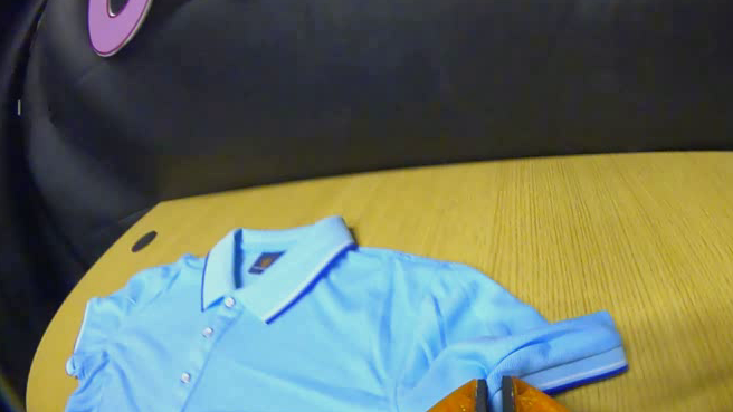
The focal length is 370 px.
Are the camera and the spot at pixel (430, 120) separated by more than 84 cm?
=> No
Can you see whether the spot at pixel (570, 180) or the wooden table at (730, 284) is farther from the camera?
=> spot at pixel (570, 180)
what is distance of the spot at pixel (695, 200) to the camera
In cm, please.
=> 22.1
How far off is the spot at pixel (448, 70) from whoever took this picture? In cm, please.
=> 34.4
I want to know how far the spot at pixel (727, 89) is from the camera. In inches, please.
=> 9.0
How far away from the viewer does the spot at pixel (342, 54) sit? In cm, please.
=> 36.6
